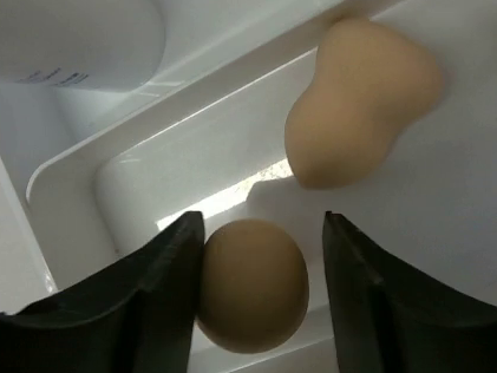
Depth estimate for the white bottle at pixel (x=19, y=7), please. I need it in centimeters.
The estimated depth of the white bottle at pixel (x=19, y=7) from the camera is 11.3 centimeters.
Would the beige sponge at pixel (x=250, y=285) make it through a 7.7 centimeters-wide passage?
yep
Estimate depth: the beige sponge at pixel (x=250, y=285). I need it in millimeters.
The camera is separated from the beige sponge at pixel (x=250, y=285) by 125 millimeters.
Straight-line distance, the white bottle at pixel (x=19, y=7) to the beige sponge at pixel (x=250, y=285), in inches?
In the real scene, the white bottle at pixel (x=19, y=7) and the beige sponge at pixel (x=250, y=285) are separated by 3.6 inches, point to point.
